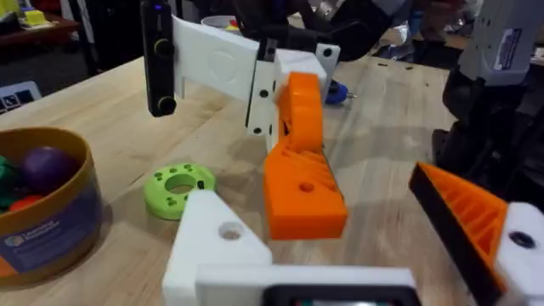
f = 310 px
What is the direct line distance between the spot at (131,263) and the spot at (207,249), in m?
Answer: Roughly 0.235 m in a straight line.
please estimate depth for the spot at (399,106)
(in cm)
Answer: Maybe 64.3 cm.
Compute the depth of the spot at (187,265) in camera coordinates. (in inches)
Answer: 4.6 in.
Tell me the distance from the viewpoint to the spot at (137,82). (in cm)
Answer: It's 67.0 cm away.
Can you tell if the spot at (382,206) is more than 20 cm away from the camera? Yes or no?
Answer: yes
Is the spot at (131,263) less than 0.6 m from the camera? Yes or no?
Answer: yes
